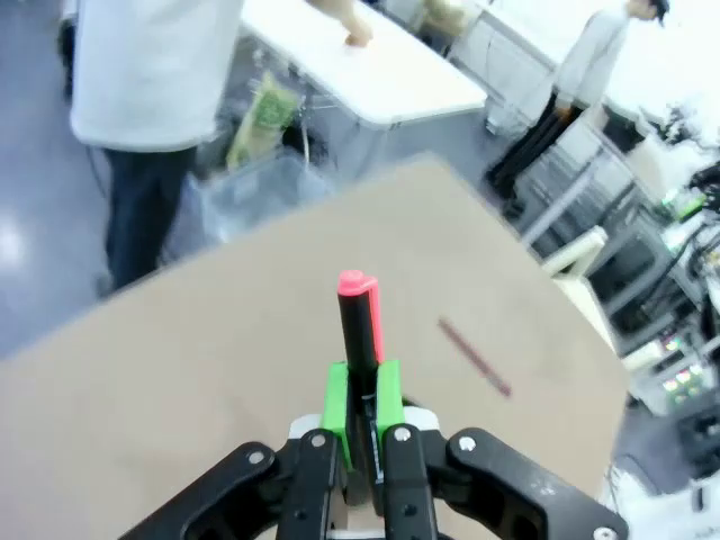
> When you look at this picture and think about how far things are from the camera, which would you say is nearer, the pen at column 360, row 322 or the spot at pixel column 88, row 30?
The pen at column 360, row 322.
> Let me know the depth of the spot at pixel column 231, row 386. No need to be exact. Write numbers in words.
Thirty-eight centimetres.
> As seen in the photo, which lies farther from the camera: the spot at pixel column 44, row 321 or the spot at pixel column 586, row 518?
The spot at pixel column 44, row 321.
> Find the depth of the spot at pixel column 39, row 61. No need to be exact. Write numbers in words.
One hundred seventy-one centimetres.
